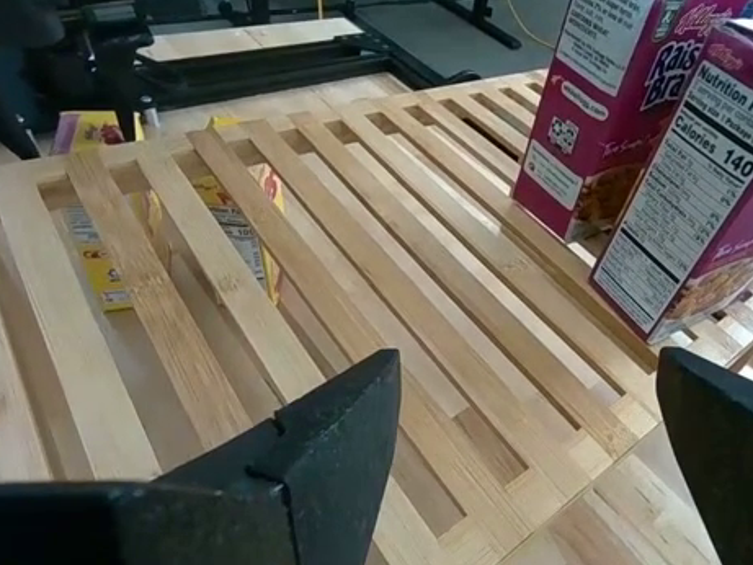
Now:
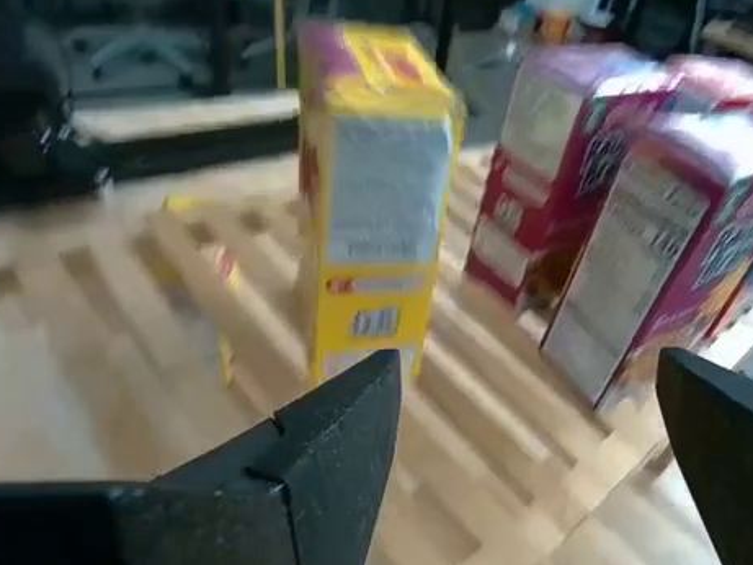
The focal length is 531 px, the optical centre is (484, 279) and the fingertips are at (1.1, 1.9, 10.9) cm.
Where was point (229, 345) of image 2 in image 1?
[275, 263]
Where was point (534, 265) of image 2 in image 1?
[589, 189]
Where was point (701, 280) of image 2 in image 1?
out of view
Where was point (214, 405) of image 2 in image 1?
[263, 322]
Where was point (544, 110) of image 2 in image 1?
[611, 11]
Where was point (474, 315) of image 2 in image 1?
[521, 243]
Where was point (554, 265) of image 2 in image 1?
[610, 189]
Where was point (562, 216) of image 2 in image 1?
[622, 135]
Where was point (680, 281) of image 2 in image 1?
out of view
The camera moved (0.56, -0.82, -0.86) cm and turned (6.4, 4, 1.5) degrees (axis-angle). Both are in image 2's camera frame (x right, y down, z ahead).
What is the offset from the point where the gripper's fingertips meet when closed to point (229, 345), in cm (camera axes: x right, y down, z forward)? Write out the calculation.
Match in image 1: (275, 263)
Lens distortion: small, but the parallax is too slight for a reliable depth
Depth ~ 22.2 cm
Right of the camera = (x - centre x) * depth / focal length = (229 - 484) * 22.2 / 531 = -10.7 cm
Down from the camera = (y - centre y) * depth / focal length = (345 - 279) * 22.2 / 531 = 2.8 cm
Offset = (right, down, depth) - fingertips = (-10.7, 2.8, 22.2) - (1.1, 1.9, 10.9) = (-11.8, 0.9, 11.3) cm
Is that point where the fingertips would close? no
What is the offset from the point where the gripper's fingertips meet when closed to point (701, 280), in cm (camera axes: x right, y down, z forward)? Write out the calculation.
Match in image 1: out of view, so can't triangulate
Depth ~ 20.6 cm
Right of the camera = (x - centre x) * depth / focal length = (701 - 484) * 20.6 / 531 = 8.4 cm
Down from the camera = (y - centre y) * depth / focal length = (280 - 279) * 20.6 / 531 = 0.0 cm
Offset = (right, down, depth) - fingertips = (8.4, 0.0, 20.6) - (1.1, 1.9, 10.9) = (7.3, -1.9, 9.7) cm
Is that point where the fingertips would close? no
